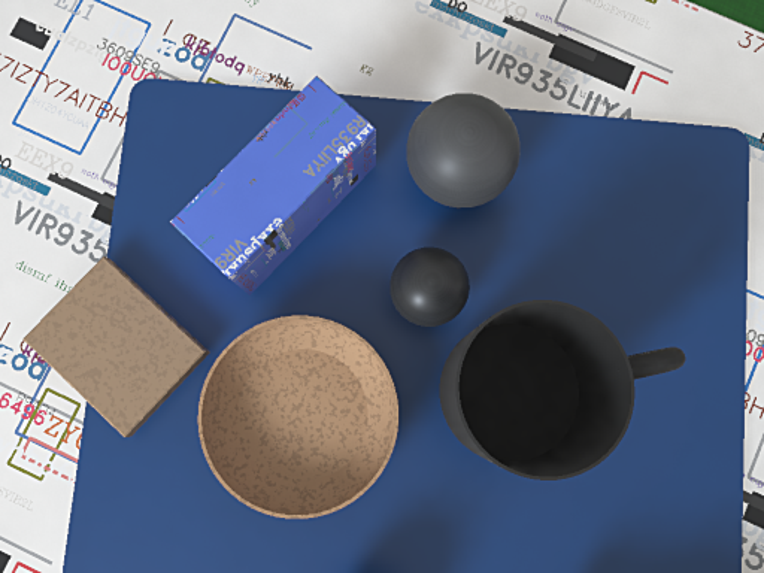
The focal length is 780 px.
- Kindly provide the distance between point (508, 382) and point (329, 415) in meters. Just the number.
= 0.09
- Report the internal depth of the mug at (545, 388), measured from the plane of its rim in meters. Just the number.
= 0.08
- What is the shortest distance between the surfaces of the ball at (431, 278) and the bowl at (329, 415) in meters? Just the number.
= 0.02
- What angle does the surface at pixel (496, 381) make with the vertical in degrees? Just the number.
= 90
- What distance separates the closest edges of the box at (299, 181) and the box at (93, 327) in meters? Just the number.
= 0.04
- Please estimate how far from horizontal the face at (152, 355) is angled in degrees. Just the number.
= 0
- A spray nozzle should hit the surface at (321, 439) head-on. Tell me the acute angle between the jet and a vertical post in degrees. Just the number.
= 0
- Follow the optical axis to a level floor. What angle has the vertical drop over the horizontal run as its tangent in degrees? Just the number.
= 82
